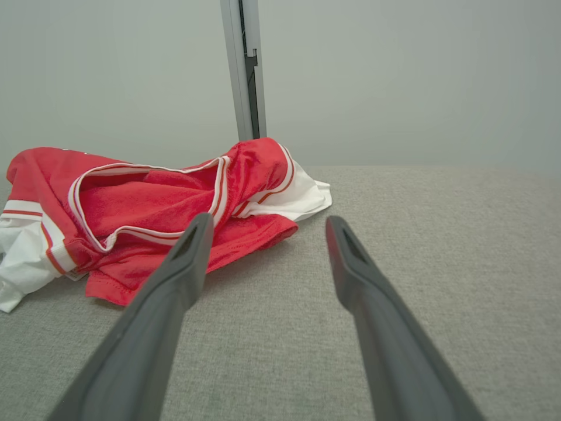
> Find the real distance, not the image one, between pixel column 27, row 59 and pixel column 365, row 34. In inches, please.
31.4 inches
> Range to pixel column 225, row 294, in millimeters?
216 millimeters
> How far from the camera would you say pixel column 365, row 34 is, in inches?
23.0 inches
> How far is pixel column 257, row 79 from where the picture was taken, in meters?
0.653 meters
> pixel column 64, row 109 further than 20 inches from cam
yep
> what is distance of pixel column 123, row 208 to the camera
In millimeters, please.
243 millimeters
